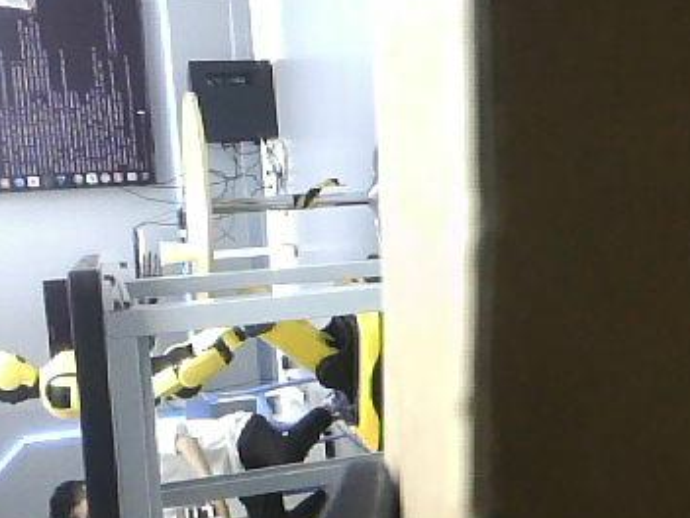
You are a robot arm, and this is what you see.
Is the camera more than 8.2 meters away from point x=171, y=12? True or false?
False.
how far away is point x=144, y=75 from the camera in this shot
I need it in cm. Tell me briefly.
Point x=144, y=75 has a depth from the camera of 442.5 centimeters.
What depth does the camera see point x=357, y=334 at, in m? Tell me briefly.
In this image, the depth of point x=357, y=334 is roughly 3.054 meters.
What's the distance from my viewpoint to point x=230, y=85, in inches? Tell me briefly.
Seen from the camera, point x=230, y=85 lies at a depth of 177.9 inches.
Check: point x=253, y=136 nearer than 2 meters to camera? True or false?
False.
